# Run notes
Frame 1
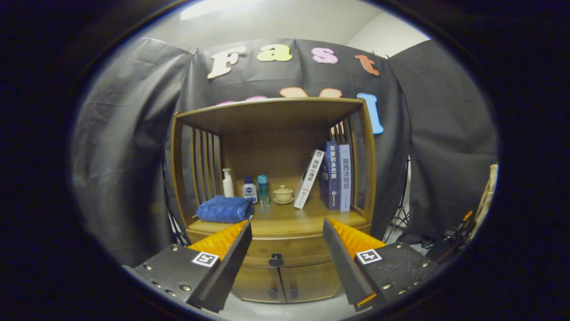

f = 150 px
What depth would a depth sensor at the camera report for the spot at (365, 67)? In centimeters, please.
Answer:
That's 72.8 cm.
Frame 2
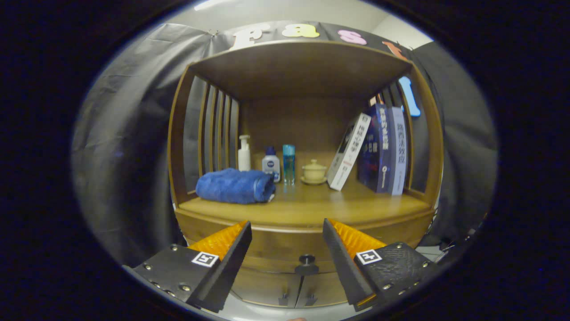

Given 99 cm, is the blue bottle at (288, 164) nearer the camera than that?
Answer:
yes
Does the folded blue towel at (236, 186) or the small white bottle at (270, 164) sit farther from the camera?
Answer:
I think the small white bottle.
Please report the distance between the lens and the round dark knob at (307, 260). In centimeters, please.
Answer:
Depth: 18.4 cm.
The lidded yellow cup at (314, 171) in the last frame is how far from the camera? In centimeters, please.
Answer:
43.1 cm from the camera.
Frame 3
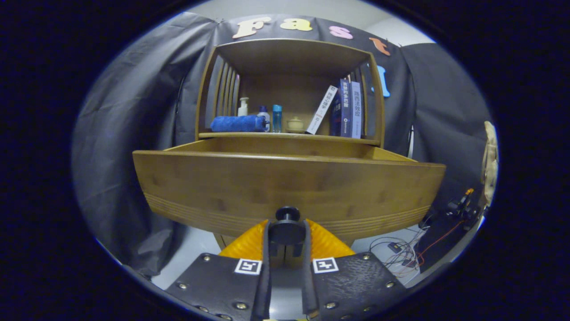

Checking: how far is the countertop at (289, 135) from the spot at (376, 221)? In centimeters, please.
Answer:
My estimate is 29.5 cm.
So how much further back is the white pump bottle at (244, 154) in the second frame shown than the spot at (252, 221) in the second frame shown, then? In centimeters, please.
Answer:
It's 25.6 cm deeper.
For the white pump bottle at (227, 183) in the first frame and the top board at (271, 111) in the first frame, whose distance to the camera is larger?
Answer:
The white pump bottle lies farther out.
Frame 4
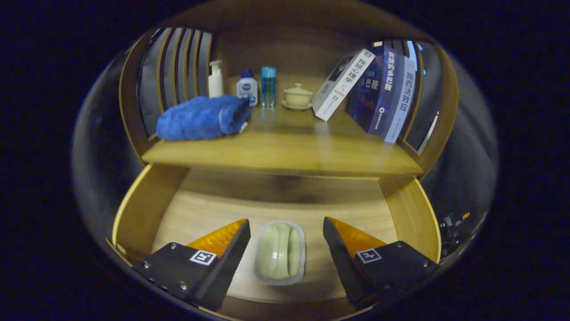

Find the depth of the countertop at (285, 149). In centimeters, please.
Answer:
21.4 cm, roughly.
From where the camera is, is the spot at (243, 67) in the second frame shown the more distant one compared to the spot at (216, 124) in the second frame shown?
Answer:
no
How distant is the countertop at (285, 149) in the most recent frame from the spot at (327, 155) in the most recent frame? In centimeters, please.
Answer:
Around 6.4 cm.
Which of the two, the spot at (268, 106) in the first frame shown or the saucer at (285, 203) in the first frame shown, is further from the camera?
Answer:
I think the saucer at (285, 203) in the first frame shown.
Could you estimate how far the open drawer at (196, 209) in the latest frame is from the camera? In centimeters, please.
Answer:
Around 21.7 cm.
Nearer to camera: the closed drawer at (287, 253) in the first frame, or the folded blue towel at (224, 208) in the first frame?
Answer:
Should be the closed drawer.
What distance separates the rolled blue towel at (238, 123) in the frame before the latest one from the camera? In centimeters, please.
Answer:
It's about 39.8 cm away.
